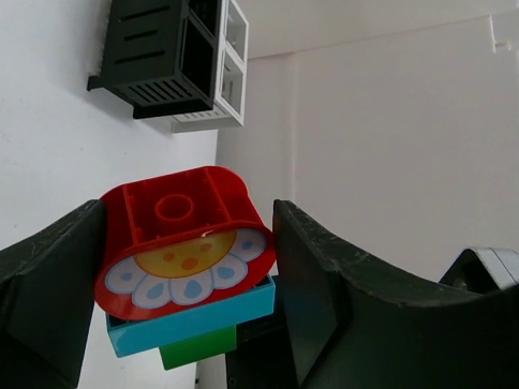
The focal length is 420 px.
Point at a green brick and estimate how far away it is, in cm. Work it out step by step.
Location: (218, 342)
Edges: (162, 359), (235, 337)
Span in pixels = √((235 − 162)² + (359 − 337)²) = 76 px
Physical span ≈ 3.1 cm
Distance from the camera = focal length × physical span ÷ span in pixels = 420 × 3.1 ÷ 76 = 17.1 cm
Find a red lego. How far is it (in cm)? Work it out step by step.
Location: (190, 243)
Edges: (104, 259), (262, 223)
Span in pixels = √((262 − 104)² + (259 − 223)²) = 162 px
Physical span ≈ 5.2 cm
Distance from the camera = focal length × physical span ÷ span in pixels = 420 × 5.2 ÷ 162 = 13.5 cm
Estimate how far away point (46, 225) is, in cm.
46.7
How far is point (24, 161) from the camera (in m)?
0.45
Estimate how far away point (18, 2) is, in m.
0.45
